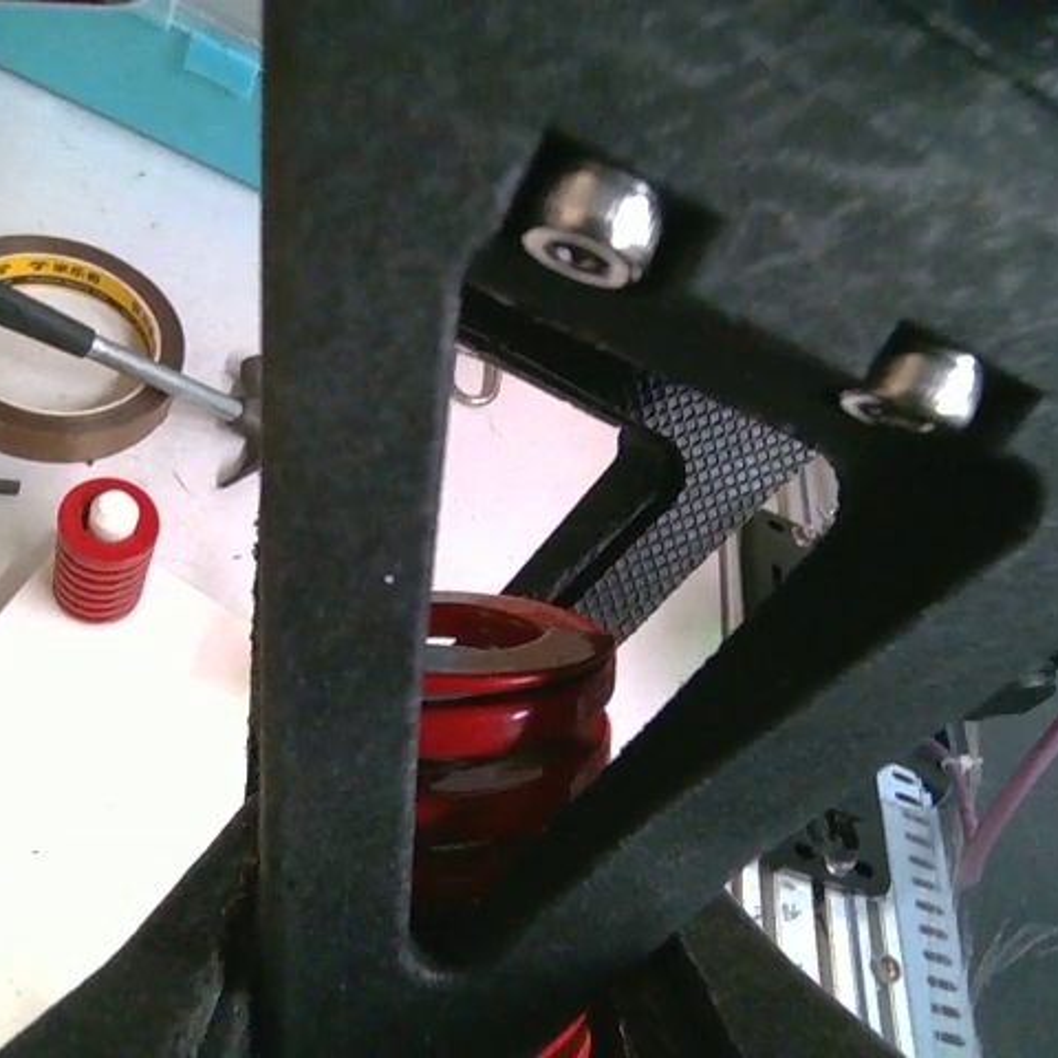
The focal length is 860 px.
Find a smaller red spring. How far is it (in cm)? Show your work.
Location: (100, 574)
Edge pixels: (58, 547), (150, 554)
Size in pixels = √((150 − 58)² + (554 − 547)²) = 92 px
Real size ≈ 2.7 cm
Depth = focal length × real size / size in pixels = 860 × 2.7 / 92 = 25.2 cm
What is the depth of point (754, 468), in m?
0.116
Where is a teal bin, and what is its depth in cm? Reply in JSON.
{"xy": [175, 76], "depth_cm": 38.5}
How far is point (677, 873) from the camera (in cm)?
6.1
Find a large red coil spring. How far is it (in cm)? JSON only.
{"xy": [516, 688], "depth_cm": 7.9}
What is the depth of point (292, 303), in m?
0.044
